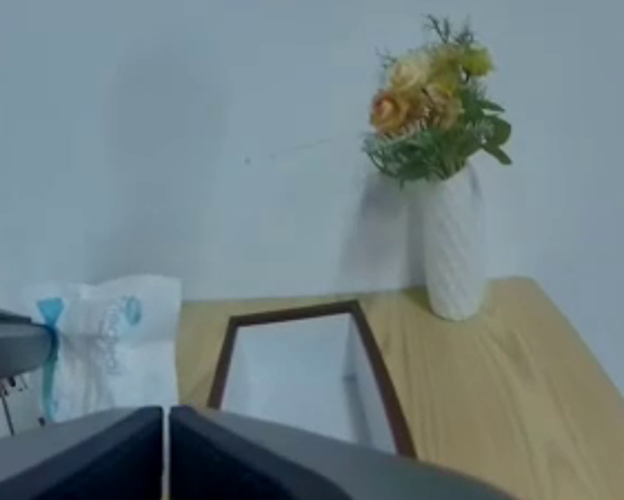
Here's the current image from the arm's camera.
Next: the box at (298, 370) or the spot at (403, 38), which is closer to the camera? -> The box at (298, 370)
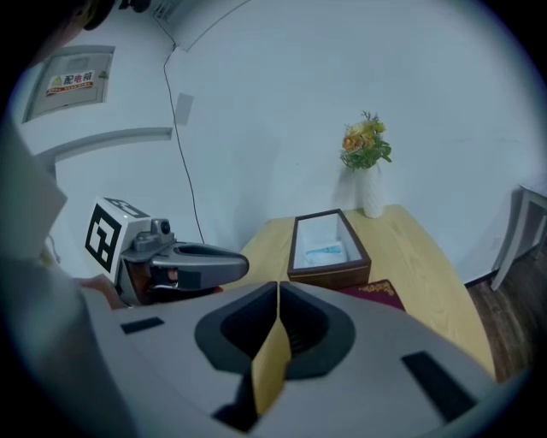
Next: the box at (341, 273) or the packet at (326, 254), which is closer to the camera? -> The box
